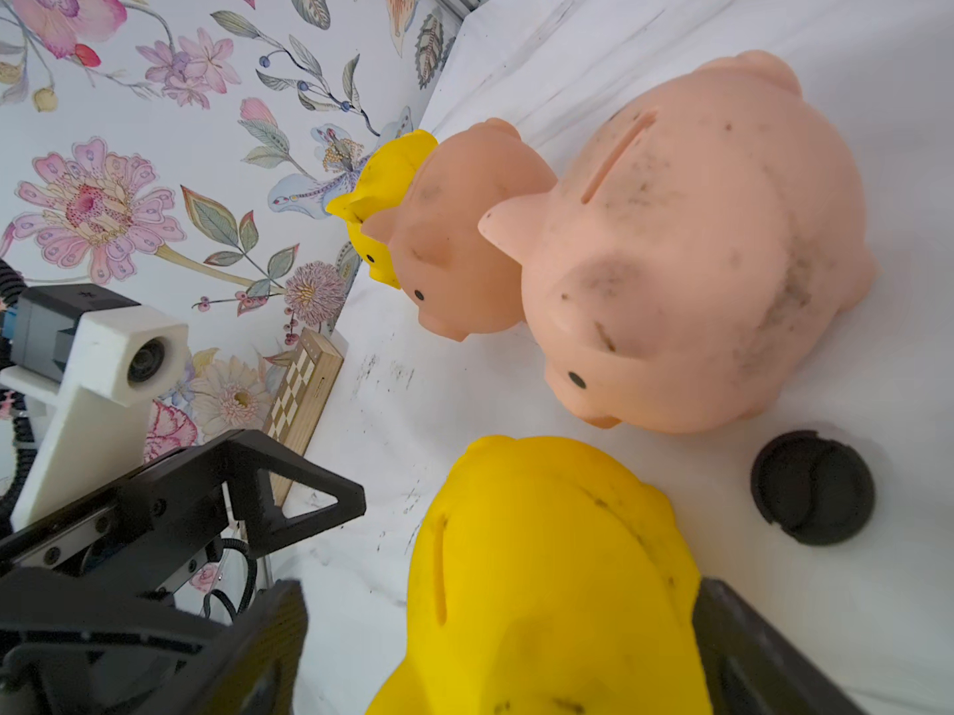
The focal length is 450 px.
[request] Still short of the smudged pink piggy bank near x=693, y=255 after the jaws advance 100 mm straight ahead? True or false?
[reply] False
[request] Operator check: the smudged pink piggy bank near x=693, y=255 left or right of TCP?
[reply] Right
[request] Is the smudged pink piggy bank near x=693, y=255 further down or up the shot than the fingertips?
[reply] Up
